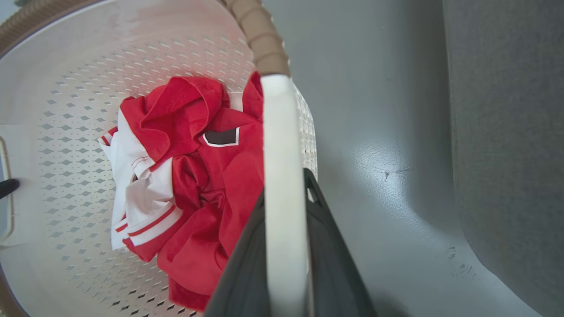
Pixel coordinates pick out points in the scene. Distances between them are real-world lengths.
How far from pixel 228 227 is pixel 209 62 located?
4.87 inches

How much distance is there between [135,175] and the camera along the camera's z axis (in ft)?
0.64

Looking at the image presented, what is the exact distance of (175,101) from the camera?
17.9 cm

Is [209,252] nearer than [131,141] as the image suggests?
Yes

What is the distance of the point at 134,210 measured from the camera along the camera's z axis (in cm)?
16.3

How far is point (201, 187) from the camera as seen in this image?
19.5 cm

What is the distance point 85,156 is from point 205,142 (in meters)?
0.14

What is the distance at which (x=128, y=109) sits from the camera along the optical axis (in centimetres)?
19.9

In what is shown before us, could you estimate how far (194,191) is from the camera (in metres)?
0.19

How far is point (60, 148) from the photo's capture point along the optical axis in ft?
0.65

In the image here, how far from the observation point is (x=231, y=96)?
19.5 centimetres

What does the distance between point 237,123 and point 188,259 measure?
0.11 m

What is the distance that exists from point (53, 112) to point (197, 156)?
0.13 metres

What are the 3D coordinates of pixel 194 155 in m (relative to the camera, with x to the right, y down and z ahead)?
(-0.080, -0.002, 0.199)

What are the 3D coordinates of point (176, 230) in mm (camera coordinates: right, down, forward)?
(-84, 59, 170)

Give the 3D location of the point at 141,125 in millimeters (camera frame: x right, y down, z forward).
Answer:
(-121, -28, 184)

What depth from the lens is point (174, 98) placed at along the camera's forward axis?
0.583 ft

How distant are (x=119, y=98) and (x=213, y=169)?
12.5 centimetres
